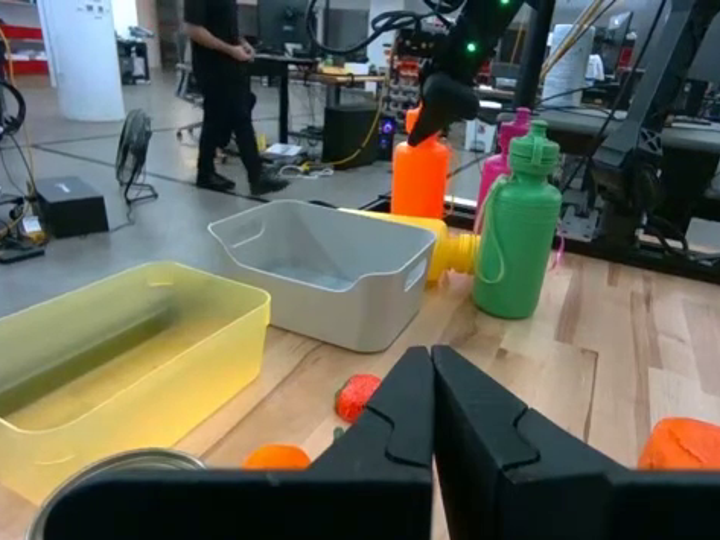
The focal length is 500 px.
Input: Distance the end effector must still advance to draw level with the green plastic squeeze bottle at <522, 212>?
Output: 0.365 m
Input: Check whether the shallow yellow translucent plastic bin at <86, 379> sits less than 0.2 m away from the jaw tips. Write 1 for yes and 0 for no.
Output: 0
Input: L/R offset to the green plastic squeeze bottle at <522, 212> from the tips?
Output: 0.118 m to the right
